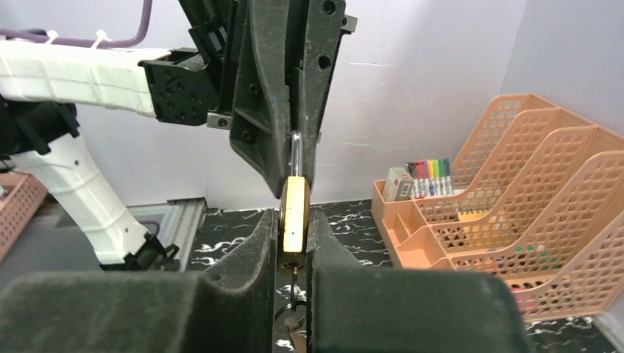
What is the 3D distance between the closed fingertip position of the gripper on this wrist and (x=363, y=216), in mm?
632

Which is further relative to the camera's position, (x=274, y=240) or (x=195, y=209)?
(x=195, y=209)

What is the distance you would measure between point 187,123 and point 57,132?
21.4 centimetres

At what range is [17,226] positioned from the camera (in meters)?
0.734

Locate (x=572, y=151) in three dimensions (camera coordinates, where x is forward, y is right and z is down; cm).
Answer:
(53.9, 44.4, -4.9)

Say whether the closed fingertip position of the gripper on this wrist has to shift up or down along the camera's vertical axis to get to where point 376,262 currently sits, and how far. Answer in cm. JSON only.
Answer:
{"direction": "down", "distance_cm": 14.9}

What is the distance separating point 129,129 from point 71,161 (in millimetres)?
330

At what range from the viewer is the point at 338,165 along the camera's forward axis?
813 mm

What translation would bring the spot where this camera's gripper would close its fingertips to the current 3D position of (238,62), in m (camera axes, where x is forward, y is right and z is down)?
(0.046, -0.038, -0.090)

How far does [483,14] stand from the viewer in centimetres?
64.5

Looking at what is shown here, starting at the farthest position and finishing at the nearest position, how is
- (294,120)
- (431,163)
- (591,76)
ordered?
(431,163), (591,76), (294,120)

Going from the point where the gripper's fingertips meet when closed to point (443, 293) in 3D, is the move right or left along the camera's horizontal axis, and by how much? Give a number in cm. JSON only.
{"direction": "right", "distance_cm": 2.1}

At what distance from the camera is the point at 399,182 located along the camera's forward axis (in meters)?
0.660

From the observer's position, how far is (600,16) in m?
0.511

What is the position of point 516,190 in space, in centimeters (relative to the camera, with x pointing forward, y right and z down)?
(57.7, 37.2, 2.0)

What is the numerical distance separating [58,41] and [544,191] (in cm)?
76.0

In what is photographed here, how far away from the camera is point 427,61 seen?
2.255 feet

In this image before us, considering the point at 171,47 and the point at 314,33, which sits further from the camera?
the point at 171,47

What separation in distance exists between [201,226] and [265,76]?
66.1 cm

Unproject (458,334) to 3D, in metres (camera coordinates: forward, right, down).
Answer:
(0.029, 0.014, 0.014)

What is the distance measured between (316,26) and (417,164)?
59.9cm

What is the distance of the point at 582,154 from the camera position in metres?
0.543

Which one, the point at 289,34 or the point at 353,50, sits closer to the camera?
the point at 289,34

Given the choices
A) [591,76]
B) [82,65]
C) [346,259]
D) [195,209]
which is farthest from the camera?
[195,209]

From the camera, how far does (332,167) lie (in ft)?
2.670

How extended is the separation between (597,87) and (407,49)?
332 mm

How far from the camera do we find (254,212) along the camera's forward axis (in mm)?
792
